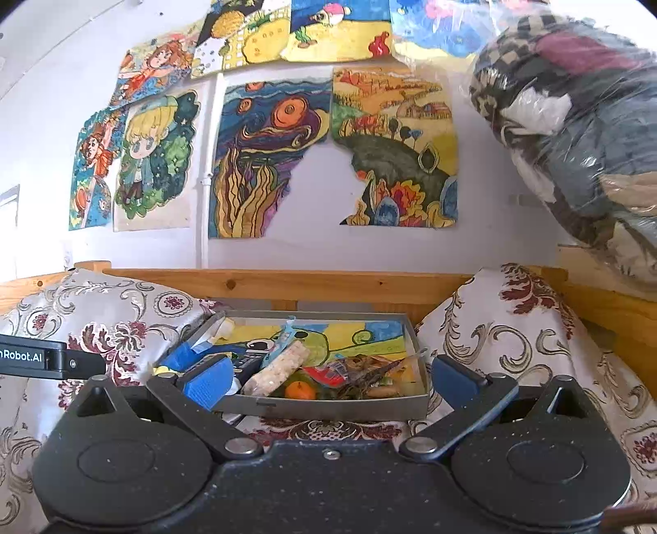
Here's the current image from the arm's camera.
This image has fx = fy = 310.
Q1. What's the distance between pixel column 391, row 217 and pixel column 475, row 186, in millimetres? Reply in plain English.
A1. The actual distance between pixel column 391, row 217 and pixel column 475, row 186 is close to 196 mm.

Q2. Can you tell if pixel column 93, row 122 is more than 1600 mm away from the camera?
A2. No

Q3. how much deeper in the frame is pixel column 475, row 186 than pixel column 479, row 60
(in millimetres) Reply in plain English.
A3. The depth of pixel column 475, row 186 exceeds that of pixel column 479, row 60 by 235 mm.

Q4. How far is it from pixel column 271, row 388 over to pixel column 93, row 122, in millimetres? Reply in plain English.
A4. Between pixel column 271, row 388 and pixel column 93, row 122, the distance is 980 mm.

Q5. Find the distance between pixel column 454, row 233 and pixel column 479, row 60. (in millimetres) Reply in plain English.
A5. Measured point to point, pixel column 454, row 233 and pixel column 479, row 60 are 349 mm apart.

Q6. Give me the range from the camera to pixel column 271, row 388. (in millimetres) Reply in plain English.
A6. The distance between the lens and pixel column 271, row 388 is 337 mm.

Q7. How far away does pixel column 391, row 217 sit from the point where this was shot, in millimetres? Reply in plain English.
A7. The photo places pixel column 391, row 217 at a depth of 602 mm.

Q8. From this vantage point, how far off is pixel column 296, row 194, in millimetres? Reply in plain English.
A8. Pixel column 296, row 194 appears at a camera distance of 614 mm.

